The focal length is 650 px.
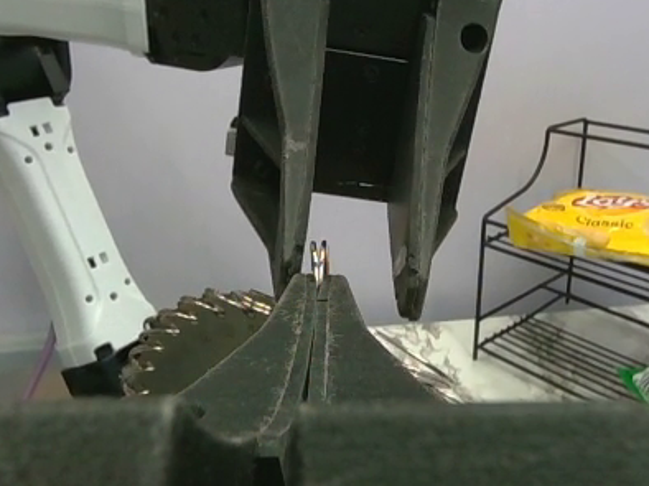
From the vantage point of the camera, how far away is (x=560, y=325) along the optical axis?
78.8 centimetres

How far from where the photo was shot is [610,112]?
30.39 inches

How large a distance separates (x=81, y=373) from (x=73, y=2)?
0.261 m

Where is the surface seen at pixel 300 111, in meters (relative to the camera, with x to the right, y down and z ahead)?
(-0.006, -0.035, 0.170)

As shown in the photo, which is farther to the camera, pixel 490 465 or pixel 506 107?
pixel 506 107

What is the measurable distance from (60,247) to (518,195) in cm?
48.1

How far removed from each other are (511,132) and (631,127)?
0.155 m

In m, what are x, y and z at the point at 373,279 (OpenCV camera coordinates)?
(0.062, 0.045, 0.822)

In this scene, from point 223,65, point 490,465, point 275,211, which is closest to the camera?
point 490,465

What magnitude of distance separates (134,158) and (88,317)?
1.021 feet

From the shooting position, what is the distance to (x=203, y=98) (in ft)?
2.389

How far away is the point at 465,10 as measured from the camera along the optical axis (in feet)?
0.590

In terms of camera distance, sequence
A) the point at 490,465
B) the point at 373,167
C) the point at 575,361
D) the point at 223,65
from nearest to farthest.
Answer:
the point at 490,465 < the point at 373,167 < the point at 223,65 < the point at 575,361

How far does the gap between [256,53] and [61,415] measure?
0.183 meters

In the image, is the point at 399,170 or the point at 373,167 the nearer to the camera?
the point at 399,170

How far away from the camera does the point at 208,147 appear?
749 millimetres

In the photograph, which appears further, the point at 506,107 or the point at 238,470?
the point at 506,107

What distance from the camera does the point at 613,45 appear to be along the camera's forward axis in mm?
742

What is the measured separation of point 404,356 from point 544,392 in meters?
0.158

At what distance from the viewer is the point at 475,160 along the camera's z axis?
0.779m

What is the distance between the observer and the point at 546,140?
77.4 centimetres

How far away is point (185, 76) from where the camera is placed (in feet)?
2.355

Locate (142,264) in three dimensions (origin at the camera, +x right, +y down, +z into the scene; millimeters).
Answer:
(-220, 25, 793)
